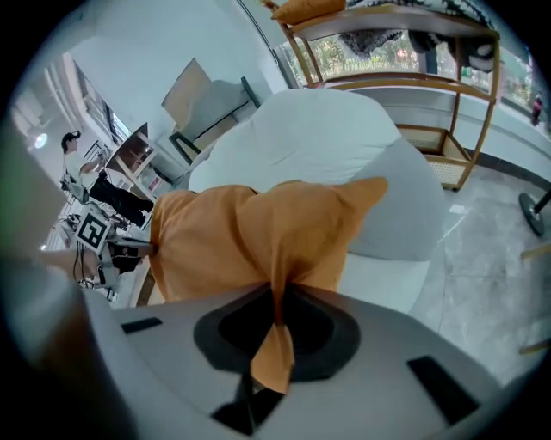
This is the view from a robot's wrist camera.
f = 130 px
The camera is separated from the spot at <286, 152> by 40.3 cm.
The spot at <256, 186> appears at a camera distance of 52.6 cm.
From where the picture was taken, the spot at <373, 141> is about 24.4 cm away.
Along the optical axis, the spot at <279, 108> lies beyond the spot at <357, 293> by 12.0 cm.
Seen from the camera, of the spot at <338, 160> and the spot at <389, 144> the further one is the spot at <338, 160>.
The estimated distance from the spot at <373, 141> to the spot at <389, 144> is 4.0 cm.
